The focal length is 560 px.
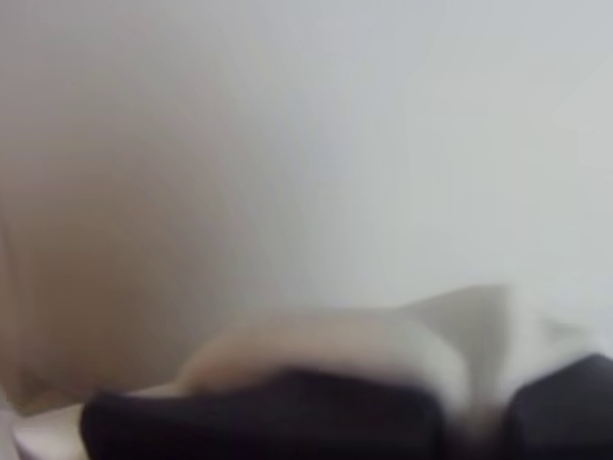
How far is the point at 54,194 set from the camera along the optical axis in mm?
920

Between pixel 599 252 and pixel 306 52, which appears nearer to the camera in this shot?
pixel 599 252

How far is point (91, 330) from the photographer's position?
99.0 centimetres

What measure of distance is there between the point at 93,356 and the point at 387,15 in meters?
0.85

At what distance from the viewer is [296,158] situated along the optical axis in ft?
2.01

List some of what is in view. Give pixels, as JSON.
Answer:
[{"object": "t-shirt", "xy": [347, 348]}]

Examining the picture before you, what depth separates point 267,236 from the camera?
26.37 inches

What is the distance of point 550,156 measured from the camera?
0.46 meters

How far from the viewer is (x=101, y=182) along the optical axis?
0.83 m

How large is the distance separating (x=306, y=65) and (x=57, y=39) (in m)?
0.49

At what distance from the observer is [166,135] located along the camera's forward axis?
714 mm

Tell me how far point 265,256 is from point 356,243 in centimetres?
13.1

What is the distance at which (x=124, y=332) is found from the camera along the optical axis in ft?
3.03

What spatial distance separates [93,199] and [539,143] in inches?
26.59

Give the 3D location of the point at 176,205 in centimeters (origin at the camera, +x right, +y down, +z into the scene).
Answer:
(-17.8, -2.9, 74.2)

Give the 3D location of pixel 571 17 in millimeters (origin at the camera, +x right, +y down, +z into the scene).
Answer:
(220, -184, 414)

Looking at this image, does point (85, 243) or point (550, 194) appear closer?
point (550, 194)

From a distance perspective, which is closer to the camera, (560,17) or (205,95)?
(560,17)
